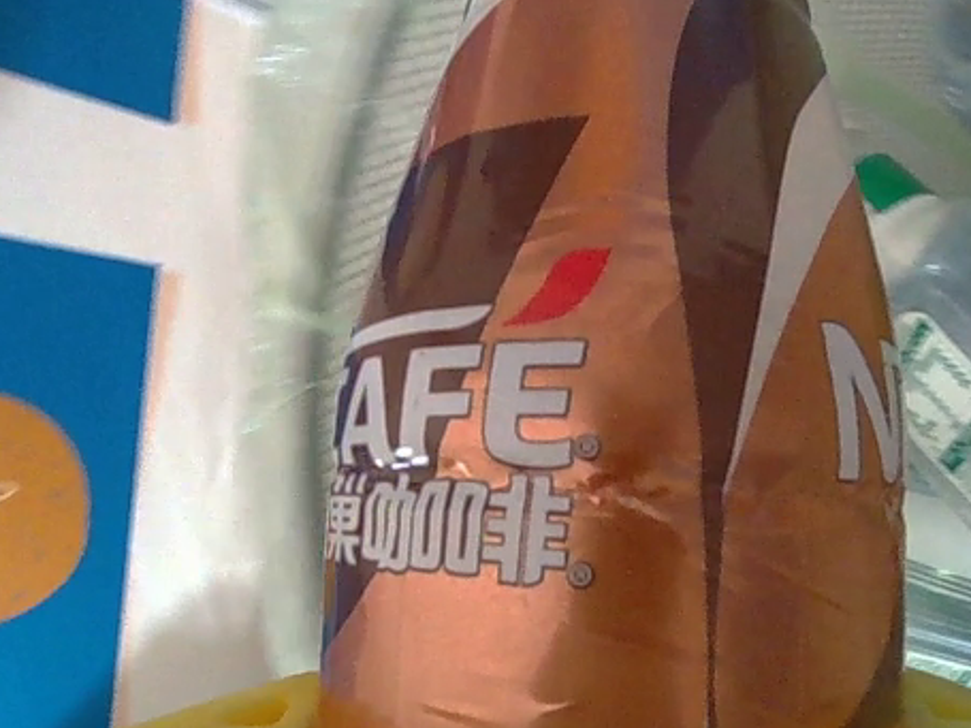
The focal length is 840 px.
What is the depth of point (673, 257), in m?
0.067
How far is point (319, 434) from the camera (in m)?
0.189
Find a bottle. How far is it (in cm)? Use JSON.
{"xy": [613, 660], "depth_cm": 6.1}
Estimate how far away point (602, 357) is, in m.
0.064
